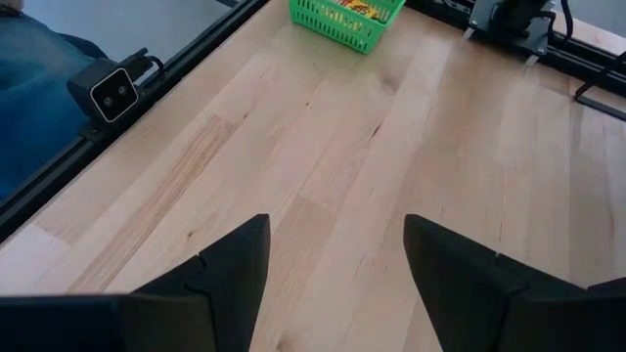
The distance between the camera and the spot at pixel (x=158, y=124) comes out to 13.2 inches.
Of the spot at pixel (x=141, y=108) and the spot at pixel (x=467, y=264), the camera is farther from the spot at pixel (x=141, y=108).
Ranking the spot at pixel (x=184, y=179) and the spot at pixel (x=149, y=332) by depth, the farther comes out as the spot at pixel (x=184, y=179).
